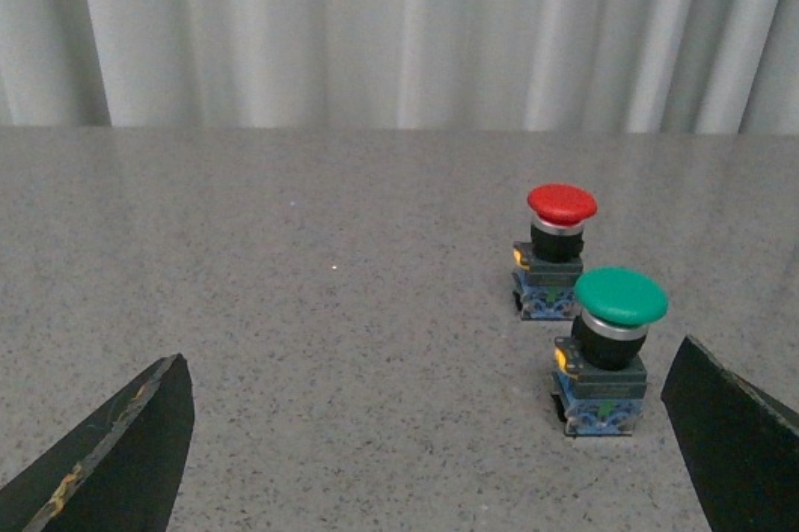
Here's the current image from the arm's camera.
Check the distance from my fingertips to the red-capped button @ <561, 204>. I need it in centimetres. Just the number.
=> 26
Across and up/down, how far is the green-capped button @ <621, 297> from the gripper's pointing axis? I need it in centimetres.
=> 10 right, then 8 down
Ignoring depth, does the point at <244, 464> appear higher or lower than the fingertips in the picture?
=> lower
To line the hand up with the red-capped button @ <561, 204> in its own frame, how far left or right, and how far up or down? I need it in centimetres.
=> 10 right, then 8 down
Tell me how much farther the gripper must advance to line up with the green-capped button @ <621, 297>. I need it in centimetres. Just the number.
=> 13
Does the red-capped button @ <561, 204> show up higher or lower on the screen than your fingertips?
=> higher
